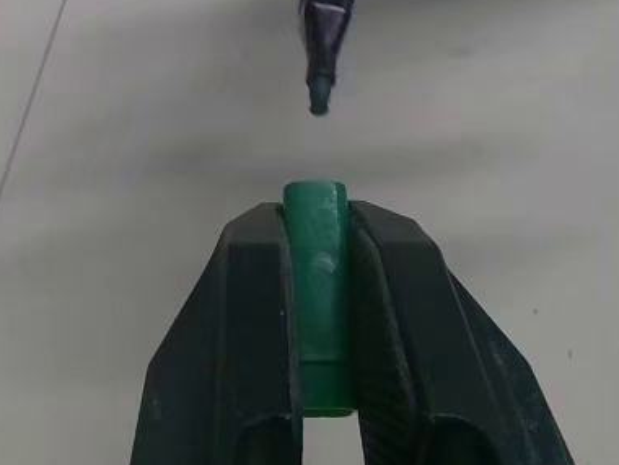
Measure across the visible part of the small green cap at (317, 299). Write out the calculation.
Real size ≈ 3.2 cm
Edge pixels: (314, 181), (320, 416)
Apparent size = √((320 - 314)² + (416 - 181)²) = 235 px
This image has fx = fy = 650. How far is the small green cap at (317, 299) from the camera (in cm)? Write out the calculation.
Depth = focal length × real size / apparent size = 650 × 3.2 / 235 = 8.9 cm
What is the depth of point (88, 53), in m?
0.309
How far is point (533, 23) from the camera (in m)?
0.228
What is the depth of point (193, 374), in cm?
6.6
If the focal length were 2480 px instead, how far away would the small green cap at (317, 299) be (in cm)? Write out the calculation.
Depth = focal length × real size / apparent size = 2480 × 3.2 / 235 = 33.8 cm
